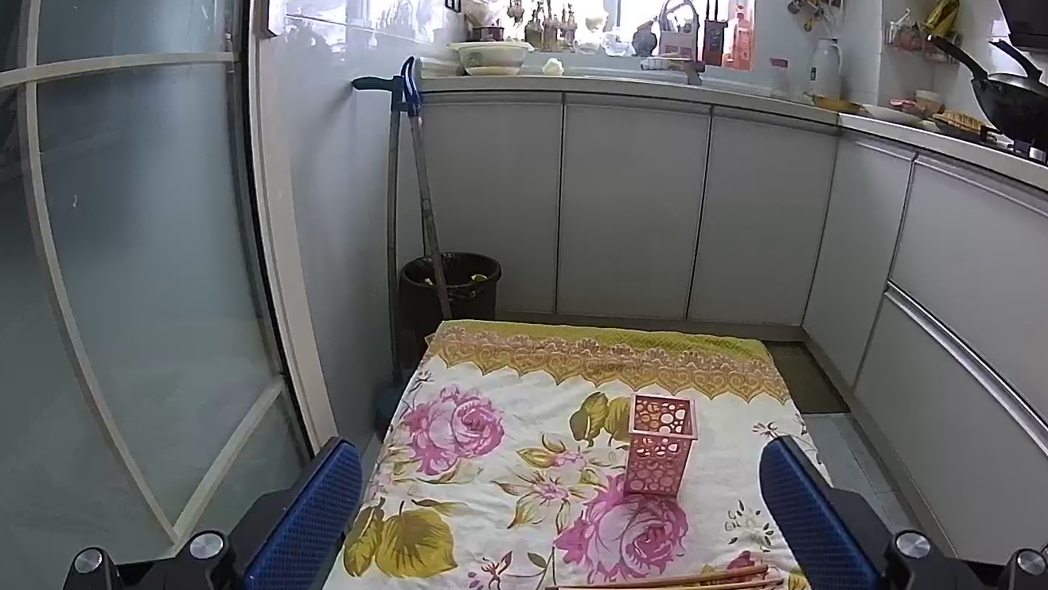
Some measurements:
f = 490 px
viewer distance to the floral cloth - 21.3 inches.
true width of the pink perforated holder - 2.8 inches.
